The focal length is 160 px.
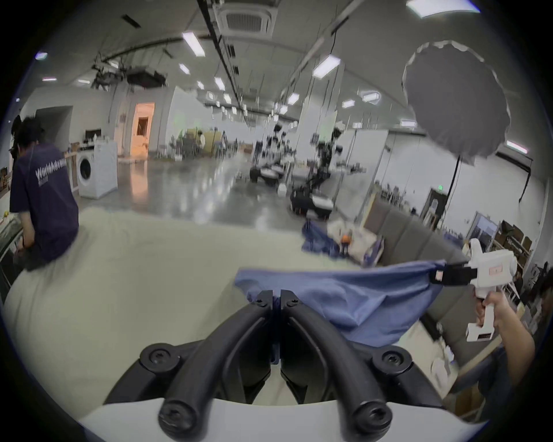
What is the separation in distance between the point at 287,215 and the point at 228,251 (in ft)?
6.439

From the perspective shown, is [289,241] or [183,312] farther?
[289,241]

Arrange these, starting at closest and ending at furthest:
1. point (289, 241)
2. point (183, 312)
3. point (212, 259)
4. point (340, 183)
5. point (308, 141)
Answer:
point (183, 312)
point (212, 259)
point (289, 241)
point (340, 183)
point (308, 141)

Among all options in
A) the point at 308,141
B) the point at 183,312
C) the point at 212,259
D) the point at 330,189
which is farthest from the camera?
the point at 308,141

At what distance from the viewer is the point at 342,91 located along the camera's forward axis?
5147mm

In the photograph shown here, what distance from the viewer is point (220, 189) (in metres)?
3.083

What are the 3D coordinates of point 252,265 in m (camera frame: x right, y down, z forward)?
(-0.099, 0.178, 0.645)

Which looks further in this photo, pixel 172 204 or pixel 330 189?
pixel 330 189

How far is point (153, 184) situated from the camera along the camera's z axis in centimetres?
258.0

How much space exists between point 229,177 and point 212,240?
12.399 feet

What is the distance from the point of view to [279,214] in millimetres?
2560

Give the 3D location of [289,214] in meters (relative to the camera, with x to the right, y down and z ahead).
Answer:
(0.201, -0.122, 2.647)

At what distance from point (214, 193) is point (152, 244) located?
2.386 metres

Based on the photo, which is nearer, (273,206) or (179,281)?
(179,281)

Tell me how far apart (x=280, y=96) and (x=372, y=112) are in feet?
15.042

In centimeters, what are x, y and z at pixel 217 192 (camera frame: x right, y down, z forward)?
(-112.0, -56.2, 293.4)

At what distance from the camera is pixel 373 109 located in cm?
585.3

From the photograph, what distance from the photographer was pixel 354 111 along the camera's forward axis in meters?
6.057

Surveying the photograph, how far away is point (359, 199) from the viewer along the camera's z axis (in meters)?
2.616

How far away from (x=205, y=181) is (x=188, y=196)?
1118 mm

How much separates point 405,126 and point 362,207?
21.460ft

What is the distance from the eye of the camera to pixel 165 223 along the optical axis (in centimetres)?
73.7

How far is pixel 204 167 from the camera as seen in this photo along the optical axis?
4.823 m
